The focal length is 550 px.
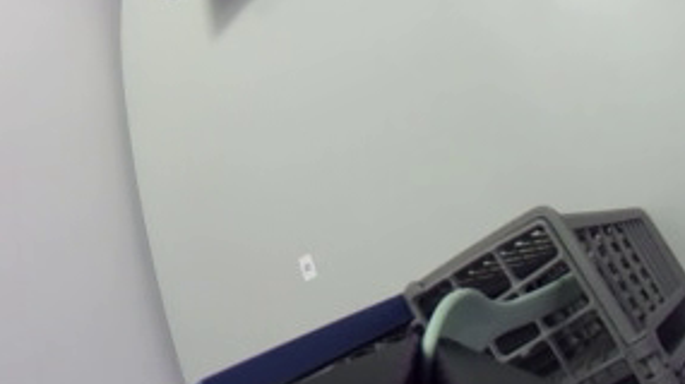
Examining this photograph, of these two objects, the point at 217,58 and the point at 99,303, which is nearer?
the point at 217,58

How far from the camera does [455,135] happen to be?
0.315 m

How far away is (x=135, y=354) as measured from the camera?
0.564 metres

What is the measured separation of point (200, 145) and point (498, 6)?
1.080ft

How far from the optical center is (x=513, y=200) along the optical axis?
11.34 inches

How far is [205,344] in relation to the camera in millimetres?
527

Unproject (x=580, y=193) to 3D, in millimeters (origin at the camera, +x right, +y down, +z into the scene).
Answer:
(121, 0, 260)

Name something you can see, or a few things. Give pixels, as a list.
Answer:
- pale cutlery handle (455,320)

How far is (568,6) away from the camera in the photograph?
26.2 cm

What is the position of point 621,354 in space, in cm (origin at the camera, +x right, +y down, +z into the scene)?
(7.8, 4.6, 13.4)

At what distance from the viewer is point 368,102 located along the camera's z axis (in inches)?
14.32

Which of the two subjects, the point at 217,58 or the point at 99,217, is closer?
the point at 217,58

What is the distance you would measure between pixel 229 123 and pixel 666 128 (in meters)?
0.364

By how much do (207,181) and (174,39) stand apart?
17.7 centimetres

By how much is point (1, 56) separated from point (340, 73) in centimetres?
49.0

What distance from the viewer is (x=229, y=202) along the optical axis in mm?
486

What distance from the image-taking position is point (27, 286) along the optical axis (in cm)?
51.2

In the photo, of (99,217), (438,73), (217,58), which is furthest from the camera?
(99,217)
